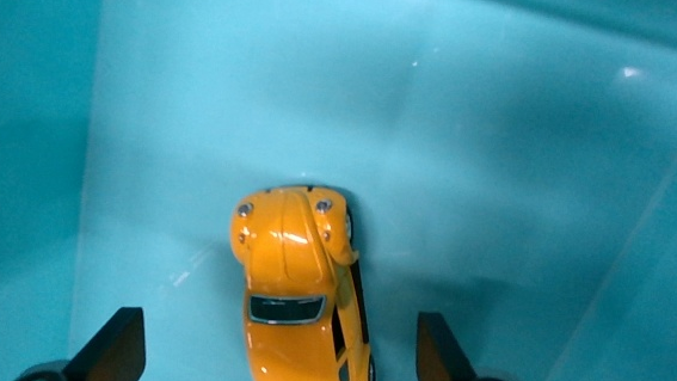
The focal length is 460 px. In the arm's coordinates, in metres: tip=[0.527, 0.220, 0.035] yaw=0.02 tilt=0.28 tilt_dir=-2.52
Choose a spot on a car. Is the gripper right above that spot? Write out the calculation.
Car: pixel (300, 302)
Spot straight below the gripper: (283, 333)
Error right in the picture ~ 0.005 m
Error up in the picture ~ 0.010 m
Picture right, in the arm's axes = (cos(yaw), sin(yaw)) = (cos(0.02), sin(0.02)) = (1.000, 0.020)
Picture up, in the arm's axes = (-sin(yaw), cos(yaw)) = (-0.020, 1.000)
Move = error right * picture right + error up * picture up = 0.005 * (1.000, 0.020) + 0.010 * (-0.020, 1.000) = (0.005, 0.010) m
Target = tip + move = (0.527, 0.220) + (0.005, 0.010) = (0.532, 0.230) m
Length of the move = sqrt(0.005**2 + 0.010**2) = 0.011 m
Lined up (within 0.02 m)? 0.011 < 0.02, so yes
